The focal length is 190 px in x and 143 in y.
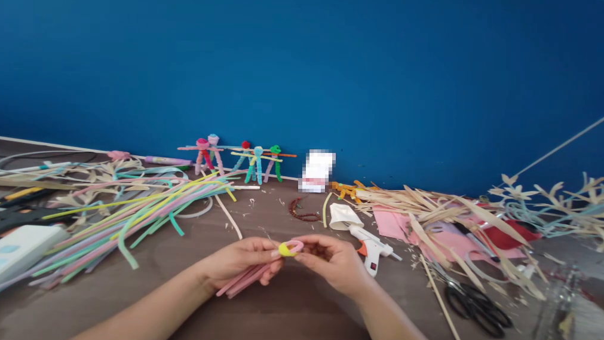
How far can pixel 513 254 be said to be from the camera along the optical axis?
487 millimetres

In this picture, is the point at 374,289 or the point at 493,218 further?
the point at 493,218

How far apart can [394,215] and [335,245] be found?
322 millimetres

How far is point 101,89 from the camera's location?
4.530 ft

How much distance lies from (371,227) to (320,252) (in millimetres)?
217

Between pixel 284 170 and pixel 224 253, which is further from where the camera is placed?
pixel 284 170

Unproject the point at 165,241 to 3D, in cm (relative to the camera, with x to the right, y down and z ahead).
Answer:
(-24.0, 16.9, 34.0)

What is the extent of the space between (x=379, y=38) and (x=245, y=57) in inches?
30.35

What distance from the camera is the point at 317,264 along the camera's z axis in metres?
0.251

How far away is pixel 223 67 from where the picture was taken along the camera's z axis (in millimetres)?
1242

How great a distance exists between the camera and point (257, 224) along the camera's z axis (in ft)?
1.334

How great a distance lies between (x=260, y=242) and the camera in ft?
0.928

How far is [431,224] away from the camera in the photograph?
51.9cm

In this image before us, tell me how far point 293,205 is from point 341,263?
0.793 feet

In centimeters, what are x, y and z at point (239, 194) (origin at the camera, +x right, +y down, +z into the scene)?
(-15.3, 8.2, 47.1)

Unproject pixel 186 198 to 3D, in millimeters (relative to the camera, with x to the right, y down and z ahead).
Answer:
(-235, 78, 393)

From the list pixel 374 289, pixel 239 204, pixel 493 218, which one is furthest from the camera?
pixel 493 218

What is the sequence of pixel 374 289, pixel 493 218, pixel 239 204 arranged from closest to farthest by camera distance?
pixel 374 289
pixel 239 204
pixel 493 218

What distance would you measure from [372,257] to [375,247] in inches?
1.06

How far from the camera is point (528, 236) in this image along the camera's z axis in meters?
0.439

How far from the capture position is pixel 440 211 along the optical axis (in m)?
0.533

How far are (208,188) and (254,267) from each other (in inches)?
9.59
